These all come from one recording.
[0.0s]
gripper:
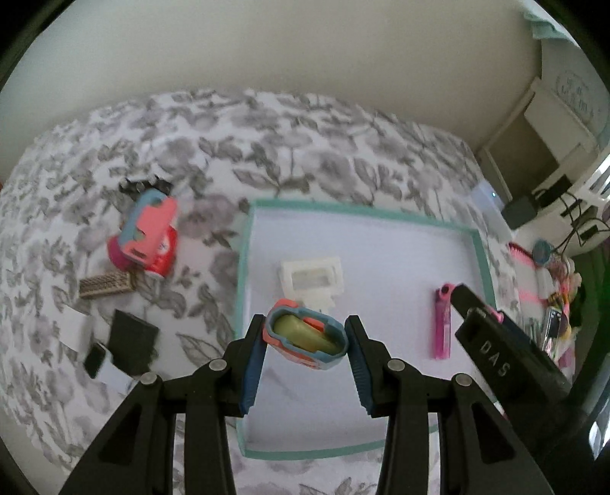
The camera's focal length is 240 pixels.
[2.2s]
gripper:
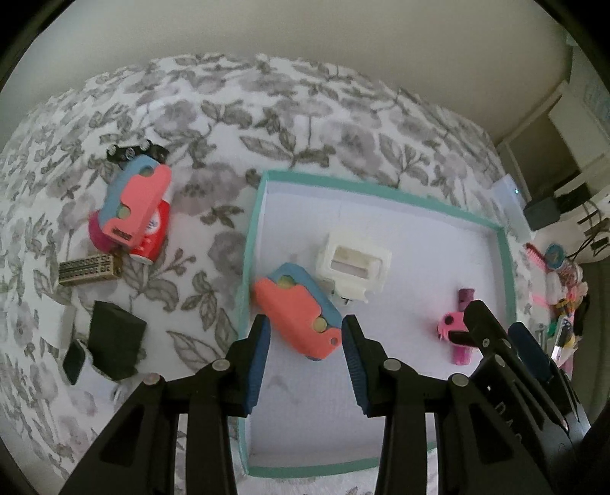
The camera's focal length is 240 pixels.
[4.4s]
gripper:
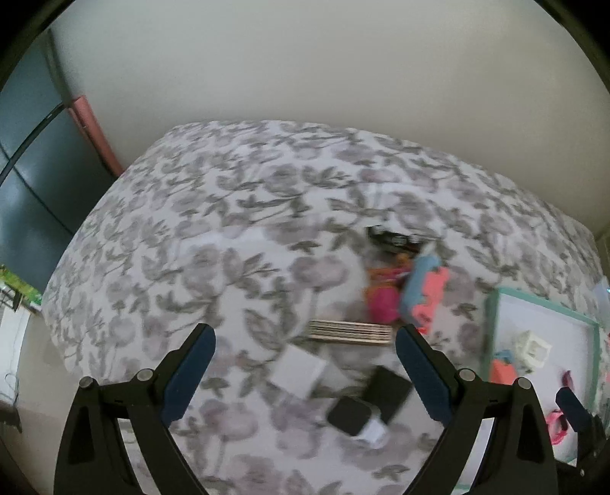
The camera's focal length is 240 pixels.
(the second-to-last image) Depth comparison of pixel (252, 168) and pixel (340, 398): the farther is pixel (252, 168).
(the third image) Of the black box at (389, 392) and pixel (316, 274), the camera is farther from pixel (316, 274).
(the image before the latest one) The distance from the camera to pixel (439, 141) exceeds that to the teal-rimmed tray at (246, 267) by 0.126 m.
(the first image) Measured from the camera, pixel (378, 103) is 0.391 m away.
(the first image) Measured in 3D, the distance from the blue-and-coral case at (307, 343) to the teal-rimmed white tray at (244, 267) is 0.113 m.
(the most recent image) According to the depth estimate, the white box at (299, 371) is 0.196 m from the camera.
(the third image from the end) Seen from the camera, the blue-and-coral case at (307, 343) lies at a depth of 0.105 m.
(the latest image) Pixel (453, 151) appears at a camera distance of 0.378 m.
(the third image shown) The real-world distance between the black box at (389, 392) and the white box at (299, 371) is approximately 0.084 m.
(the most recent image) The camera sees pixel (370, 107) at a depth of 0.393 m.
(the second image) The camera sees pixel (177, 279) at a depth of 0.168 m.
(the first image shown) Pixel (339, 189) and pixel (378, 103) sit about 0.293 m from each other.
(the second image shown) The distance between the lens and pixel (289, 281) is 0.160 m.
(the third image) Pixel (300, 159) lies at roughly 0.386 m from the camera.
